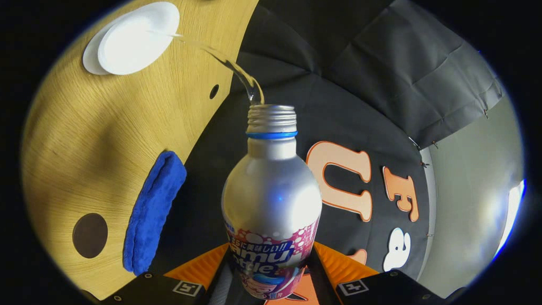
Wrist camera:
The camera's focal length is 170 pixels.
Give me the range from the camera to the surface at 147,229. I need it in millimeters. No need to be exact. Spell it out.
=> Two hundred eighty-six millimetres.
Distance of the surface at 310,103 from the lens in millimeters? No need to be exact. Spell it out.
=> Six hundred ninety-two millimetres.
What's the depth of the surface at 223,142 in this frame in millimeters? No need to be exact. Spell it out.
=> Five hundred thirty-six millimetres.
Which of the surface at 163,146 and the surface at 195,194 is at the greater distance from the camera?
=> The surface at 195,194.
If I'm looking through this camera, how far away is the surface at 205,61 in millimeters? No need to be exact. Spell it out.
=> Three hundred seventy-five millimetres.
What's the distance between the surface at 147,229 and the surface at 163,146 in millimeters? No need to be exact. Spell it out.
=> Two hundred thirty-six millimetres.
How far does the surface at 215,183 lie from the point of view of this shot in millimeters? No need to be exact. Spell it out.
=> Four hundred fifty-eight millimetres.
